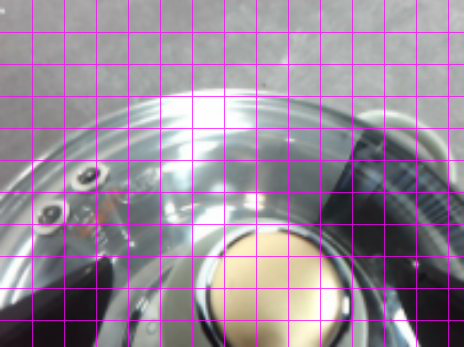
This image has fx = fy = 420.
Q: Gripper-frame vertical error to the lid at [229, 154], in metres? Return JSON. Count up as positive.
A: {"up_m": 0.006}
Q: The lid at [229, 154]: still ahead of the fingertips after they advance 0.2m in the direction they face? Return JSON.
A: {"value": false}
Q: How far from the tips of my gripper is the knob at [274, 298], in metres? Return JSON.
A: {"value_m": 0.015}
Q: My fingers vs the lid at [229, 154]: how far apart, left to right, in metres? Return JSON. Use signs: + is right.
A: {"right_m": -0.013}
